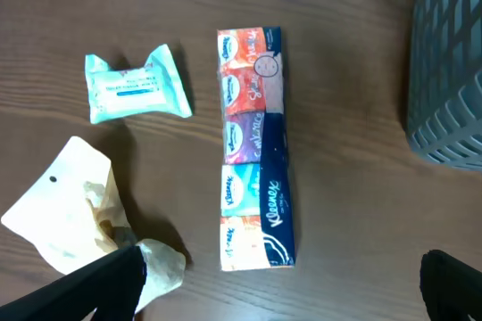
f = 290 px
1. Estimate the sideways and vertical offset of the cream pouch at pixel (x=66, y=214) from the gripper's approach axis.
left: 24.9 cm, down: 13.0 cm
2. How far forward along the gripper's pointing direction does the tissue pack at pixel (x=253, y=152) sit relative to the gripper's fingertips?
20.1 cm
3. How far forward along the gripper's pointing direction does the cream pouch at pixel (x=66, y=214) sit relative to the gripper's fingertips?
20.0 cm
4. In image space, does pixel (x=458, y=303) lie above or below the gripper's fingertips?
below
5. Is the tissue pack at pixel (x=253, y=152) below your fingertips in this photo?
no
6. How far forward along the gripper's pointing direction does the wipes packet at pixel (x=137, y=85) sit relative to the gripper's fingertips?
26.5 cm
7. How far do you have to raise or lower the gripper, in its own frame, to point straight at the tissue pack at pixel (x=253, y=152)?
down: 5.1 cm
